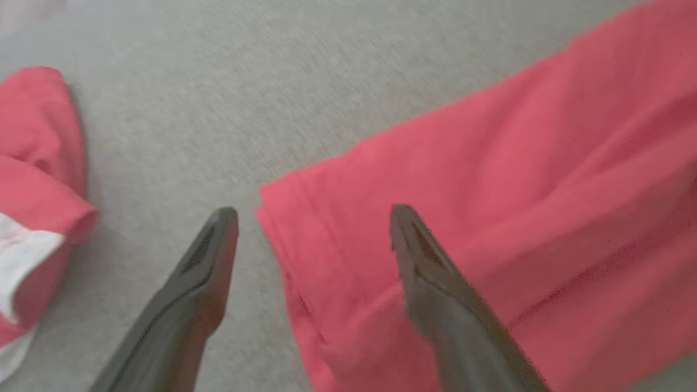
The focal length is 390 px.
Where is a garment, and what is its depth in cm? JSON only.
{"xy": [611, 181], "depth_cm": 12.6}
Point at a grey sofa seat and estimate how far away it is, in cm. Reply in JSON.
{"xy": [316, 28], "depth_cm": 23.5}
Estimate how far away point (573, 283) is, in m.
0.123
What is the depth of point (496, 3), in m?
0.217
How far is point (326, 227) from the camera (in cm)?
14.5
